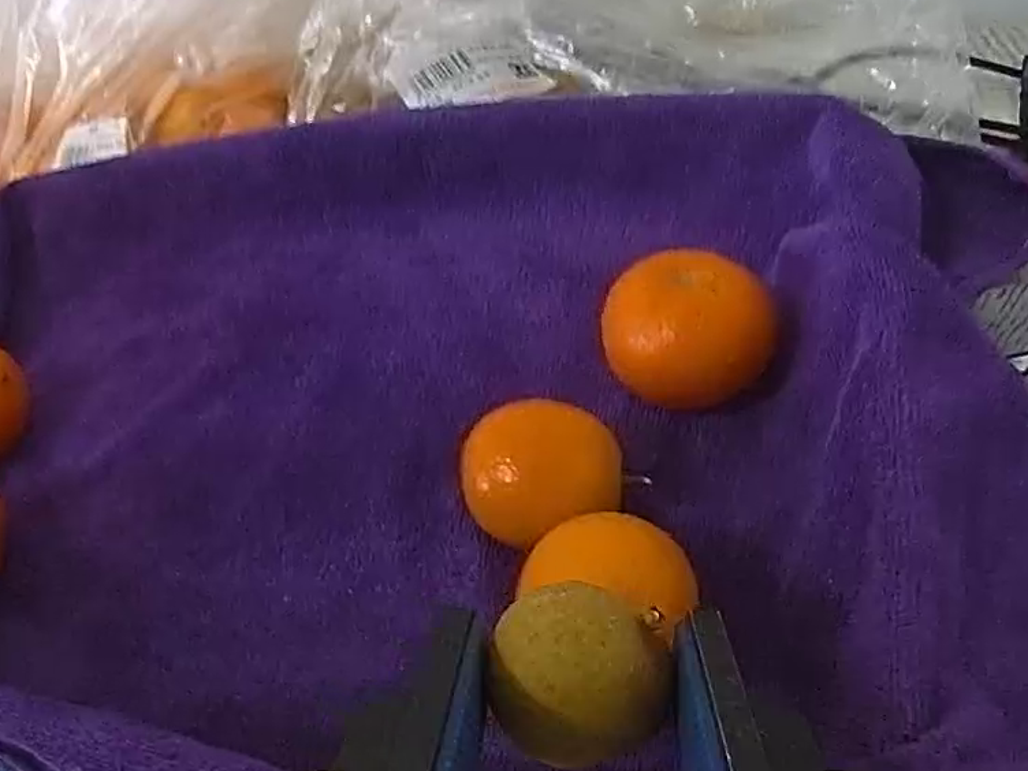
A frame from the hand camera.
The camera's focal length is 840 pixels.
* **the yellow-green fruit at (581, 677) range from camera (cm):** 10
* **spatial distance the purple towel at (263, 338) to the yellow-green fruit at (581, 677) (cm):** 18
